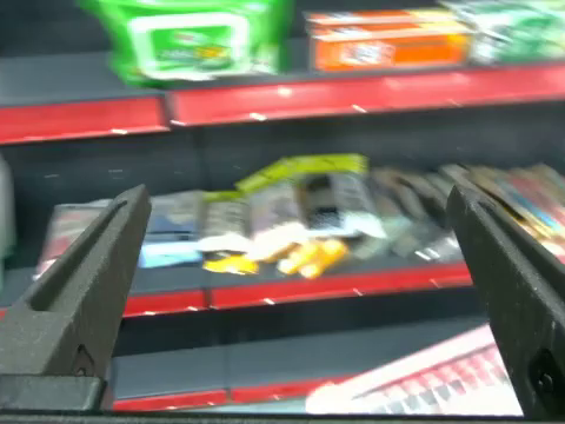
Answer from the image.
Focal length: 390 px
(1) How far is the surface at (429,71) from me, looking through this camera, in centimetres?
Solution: 44.7 cm or so.
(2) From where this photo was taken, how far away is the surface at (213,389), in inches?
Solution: Maybe 37.3 in.
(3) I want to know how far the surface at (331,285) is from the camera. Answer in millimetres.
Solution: Close to 731 mm.
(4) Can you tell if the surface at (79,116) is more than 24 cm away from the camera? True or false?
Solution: true
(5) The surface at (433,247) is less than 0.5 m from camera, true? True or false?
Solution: false
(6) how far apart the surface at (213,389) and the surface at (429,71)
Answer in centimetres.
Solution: Approximately 86.4 cm.
